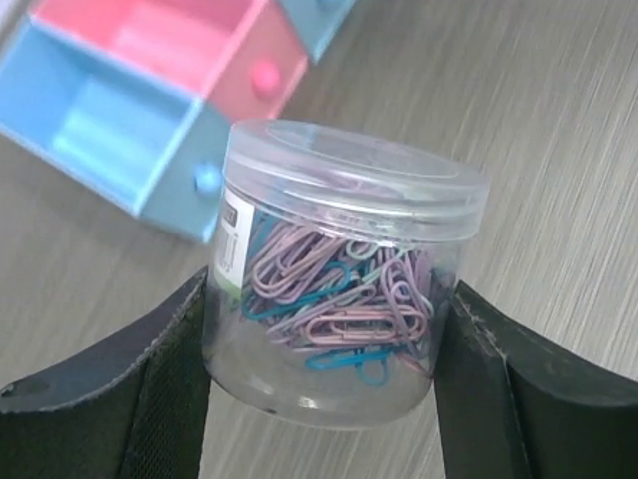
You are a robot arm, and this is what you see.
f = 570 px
<question>Could you estimate how far the surface at column 390, row 286 is from the camera?</question>
<answer>Approx. 4.2in</answer>
<question>What is the distance between the camera and the surface at column 559, row 332?</question>
<answer>Approx. 11.8in</answer>
<question>Roughly how far is the surface at column 290, row 19 from the surface at column 390, row 286 in the actual scene?</question>
<answer>Approx. 11.0in</answer>
<question>Does the gap between the lens and the surface at column 430, row 272 exceed 8in?</question>
<answer>No</answer>
<question>Tell me the distance from the camera to the surface at column 290, row 19.</question>
<answer>Approx. 13.6in</answer>
<question>How far is the surface at column 526, row 53 away from the surface at column 454, row 157?</question>
<answer>Approx. 3.2in</answer>
<question>depth of the surface at column 526, row 53</question>
<answer>Approx. 13.6in</answer>
<question>What depth does the camera see the surface at column 454, row 157 at?</question>
<answer>Approx. 13.5in</answer>
